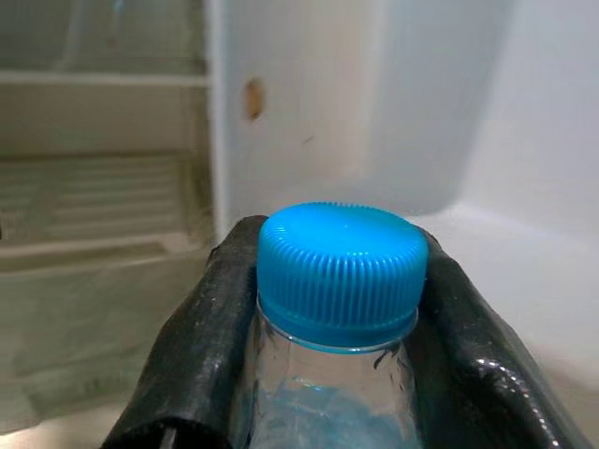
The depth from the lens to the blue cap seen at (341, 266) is 58 mm.
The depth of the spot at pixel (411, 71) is 164 mm.
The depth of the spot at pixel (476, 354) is 57 mm.
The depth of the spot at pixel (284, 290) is 62 mm.
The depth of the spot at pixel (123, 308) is 412 mm.
